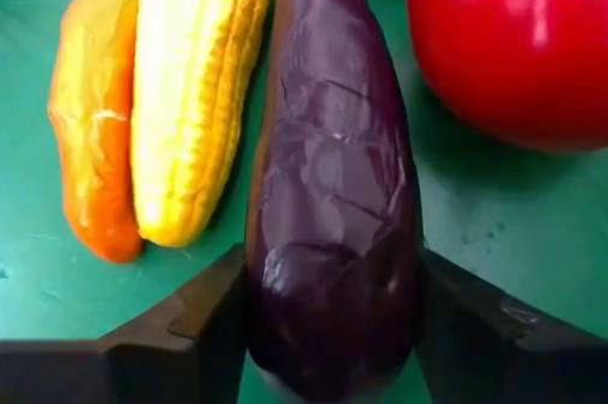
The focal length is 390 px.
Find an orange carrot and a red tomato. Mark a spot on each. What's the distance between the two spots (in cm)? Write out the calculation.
Orange carrot: pixel (96, 129), depth ≈ 12.1 cm
Red tomato: pixel (539, 46), depth ≈ 6.9 cm
Difference in the image plane ≈ 10.6 cm
Depth difference = 12.1 − 6.9 = 5.2 cm
Total distance = √(difference in the image plane² + depth difference²) = √(10.6² + 5.2²) = 11.8 cm
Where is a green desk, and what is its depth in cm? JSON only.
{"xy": [2, 249], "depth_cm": 15.0}
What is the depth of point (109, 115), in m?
0.122
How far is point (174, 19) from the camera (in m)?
0.118
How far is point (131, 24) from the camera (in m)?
0.129
